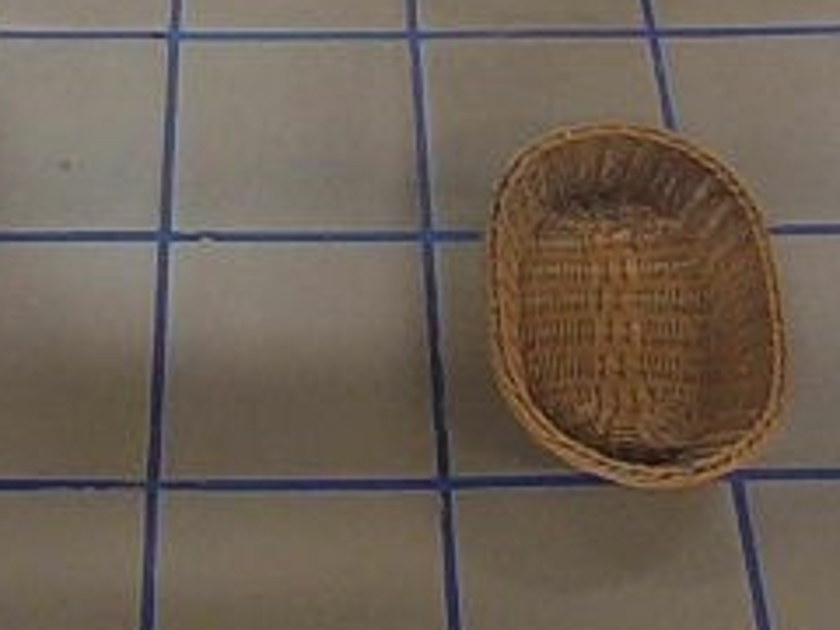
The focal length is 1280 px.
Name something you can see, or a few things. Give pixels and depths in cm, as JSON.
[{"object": "woven wicker basket", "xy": [635, 271], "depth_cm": 114.1}]
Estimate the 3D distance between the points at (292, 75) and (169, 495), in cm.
45.1
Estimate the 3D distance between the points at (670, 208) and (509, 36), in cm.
25.8
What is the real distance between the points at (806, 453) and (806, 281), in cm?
16.9
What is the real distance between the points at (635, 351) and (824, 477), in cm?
18.2
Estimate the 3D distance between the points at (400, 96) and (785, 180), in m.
0.37
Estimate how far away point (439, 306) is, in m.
1.15
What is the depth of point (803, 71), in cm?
127.0
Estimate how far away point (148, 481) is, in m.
1.06
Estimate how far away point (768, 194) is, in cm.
120.1
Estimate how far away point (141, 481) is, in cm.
106.4
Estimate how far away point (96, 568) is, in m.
1.03
